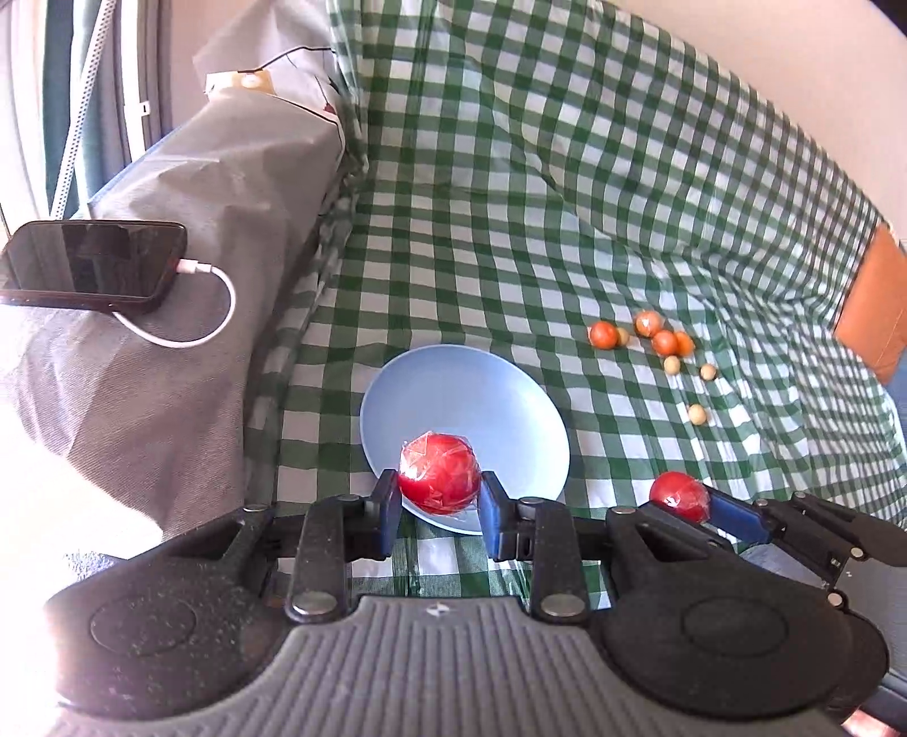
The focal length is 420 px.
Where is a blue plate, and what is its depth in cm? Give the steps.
Position in the image: (467, 392)
Edges: (362, 400), (566, 435)
Size in pixels = √((566 − 362)² + (435 − 400)²) = 207 px
True size ≈ 19.5 cm
Depth = focal length × true size ÷ size in pixels = 420 × 19.5 ÷ 207 = 39.6 cm
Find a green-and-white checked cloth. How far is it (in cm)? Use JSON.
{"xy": [568, 167], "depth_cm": 62.9}
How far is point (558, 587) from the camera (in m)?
0.06
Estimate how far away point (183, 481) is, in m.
0.22
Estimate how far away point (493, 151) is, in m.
0.60
